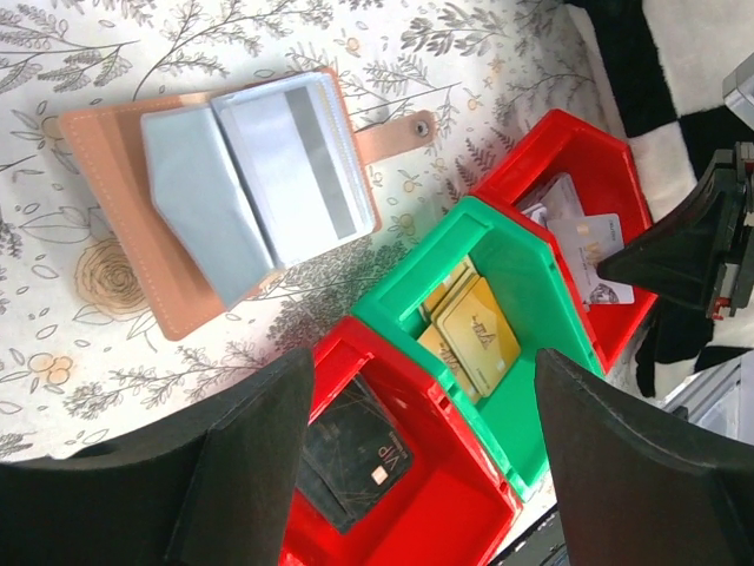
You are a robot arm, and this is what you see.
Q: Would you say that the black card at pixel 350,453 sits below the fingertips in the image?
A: yes
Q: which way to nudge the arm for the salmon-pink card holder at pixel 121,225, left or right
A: left
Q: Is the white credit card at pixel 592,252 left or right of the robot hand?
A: right
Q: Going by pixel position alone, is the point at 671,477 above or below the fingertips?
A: below
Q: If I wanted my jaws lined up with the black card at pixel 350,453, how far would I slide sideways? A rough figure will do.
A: left by 5 cm
